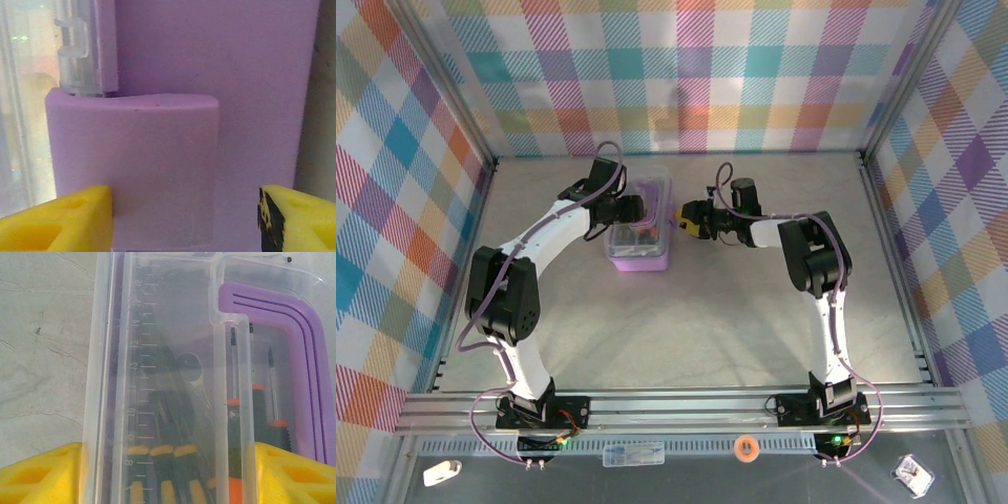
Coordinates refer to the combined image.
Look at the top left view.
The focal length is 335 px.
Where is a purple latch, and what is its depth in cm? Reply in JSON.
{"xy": [134, 160], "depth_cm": 8.7}
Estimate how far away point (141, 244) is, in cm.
9.4
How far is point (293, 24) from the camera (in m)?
0.103
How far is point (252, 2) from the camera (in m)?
0.098
